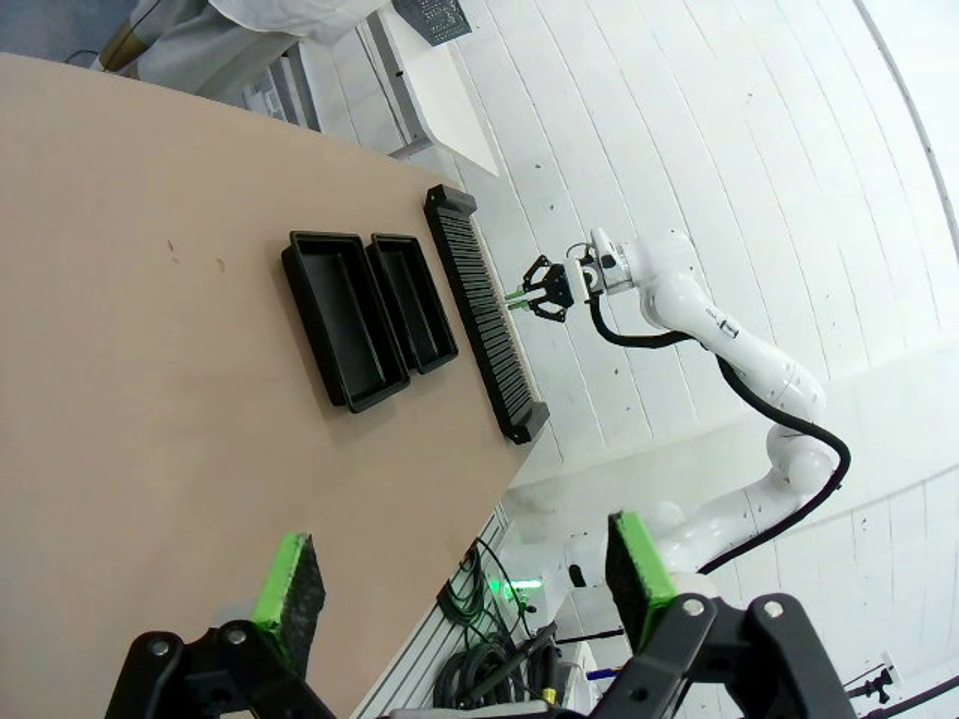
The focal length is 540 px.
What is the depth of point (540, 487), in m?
2.220
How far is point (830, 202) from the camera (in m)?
1.689
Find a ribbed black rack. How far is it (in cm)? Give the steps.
Position in the image: (520, 415)
Endpoints: (442, 186), (531, 439)
Apparent span = √((531 − 442)² + (439 − 186)²) = 268 px
Physical span ≈ 47.1 cm
Distance from the camera = focal length × physical span / apparent span = 540 × 47.1 / 268 = 94.9 cm
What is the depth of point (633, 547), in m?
0.117
